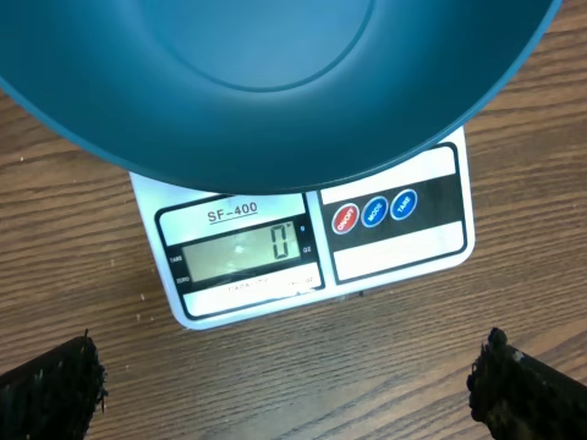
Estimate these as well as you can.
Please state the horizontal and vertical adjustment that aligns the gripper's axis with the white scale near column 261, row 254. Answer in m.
0.016 meters to the left, then 0.024 meters down

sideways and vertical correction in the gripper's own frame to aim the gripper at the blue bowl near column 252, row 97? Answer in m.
0.019 meters to the left, then 0.045 meters up

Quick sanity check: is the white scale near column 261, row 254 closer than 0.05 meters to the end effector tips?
nope

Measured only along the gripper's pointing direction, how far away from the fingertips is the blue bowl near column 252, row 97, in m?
about 0.107 meters

